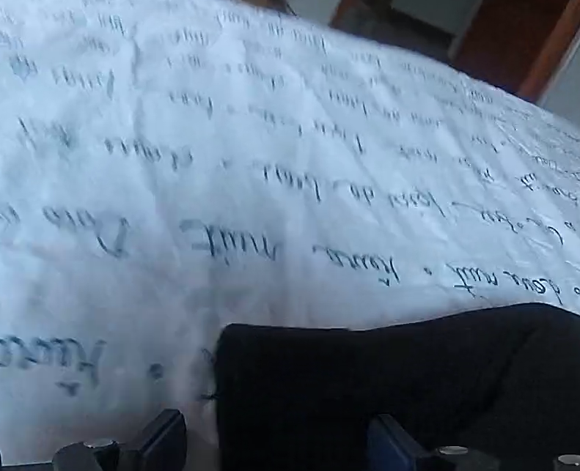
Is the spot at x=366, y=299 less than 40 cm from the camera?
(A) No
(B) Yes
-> B
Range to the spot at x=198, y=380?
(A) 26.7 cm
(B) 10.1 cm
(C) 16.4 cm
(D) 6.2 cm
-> C
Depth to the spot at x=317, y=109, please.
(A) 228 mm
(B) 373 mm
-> B
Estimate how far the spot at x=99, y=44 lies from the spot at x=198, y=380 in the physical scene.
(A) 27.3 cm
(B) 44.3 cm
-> A
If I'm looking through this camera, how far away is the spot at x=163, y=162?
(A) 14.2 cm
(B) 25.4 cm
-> B
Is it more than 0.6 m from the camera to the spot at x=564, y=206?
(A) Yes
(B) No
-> B
